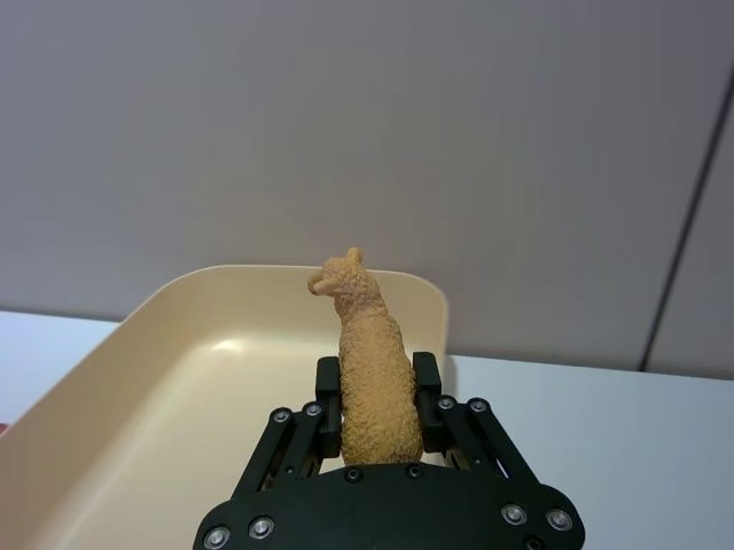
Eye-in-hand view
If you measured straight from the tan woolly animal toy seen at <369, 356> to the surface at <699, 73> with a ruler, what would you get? 25.2 centimeters
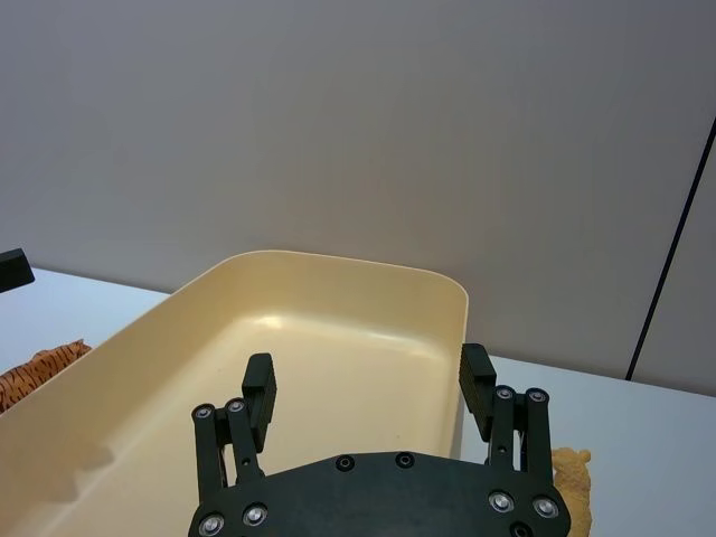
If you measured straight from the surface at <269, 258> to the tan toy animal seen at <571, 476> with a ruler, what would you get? 32.5 centimeters
